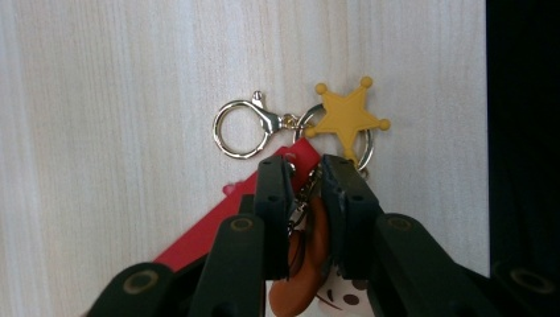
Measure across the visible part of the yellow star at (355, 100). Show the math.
Physical size: about 2.4 cm
Endpoints: (336, 134), (369, 77)
Size in the image = sqrt((369 - 336)^2 + (134 - 77)^2) = 66 px
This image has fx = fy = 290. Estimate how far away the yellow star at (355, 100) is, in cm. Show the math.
Distance = focal length * physical size / size in the image = 290 * 2.4 / 66 = 10.5 cm
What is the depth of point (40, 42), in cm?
12.3
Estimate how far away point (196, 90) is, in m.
0.12
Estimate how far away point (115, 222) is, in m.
0.13
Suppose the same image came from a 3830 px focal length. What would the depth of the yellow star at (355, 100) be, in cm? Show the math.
Distance = focal length * physical size / size in the image = 3830 * 2.4 / 66 = 139.3 cm
